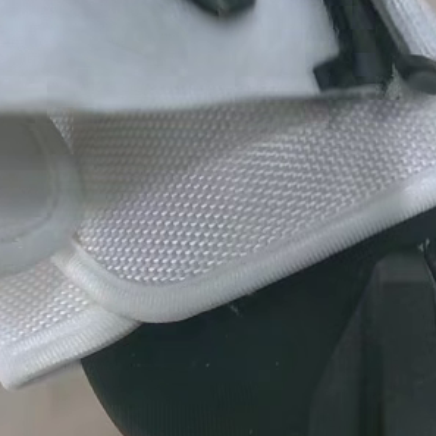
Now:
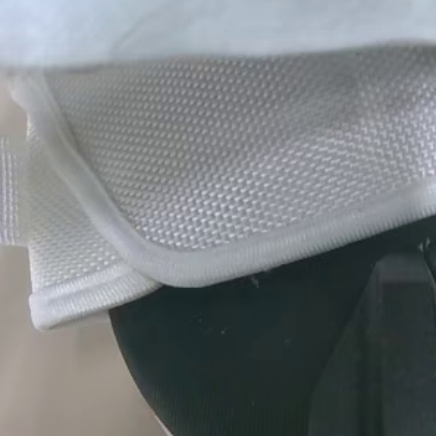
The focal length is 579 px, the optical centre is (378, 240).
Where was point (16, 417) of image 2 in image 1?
out of view
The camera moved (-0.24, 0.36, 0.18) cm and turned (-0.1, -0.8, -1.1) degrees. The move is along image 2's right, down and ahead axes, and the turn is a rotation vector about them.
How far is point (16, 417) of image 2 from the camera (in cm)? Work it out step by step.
Same point in image 1: out of view, so can't triangulate
Depth ≈ 14.7 cm
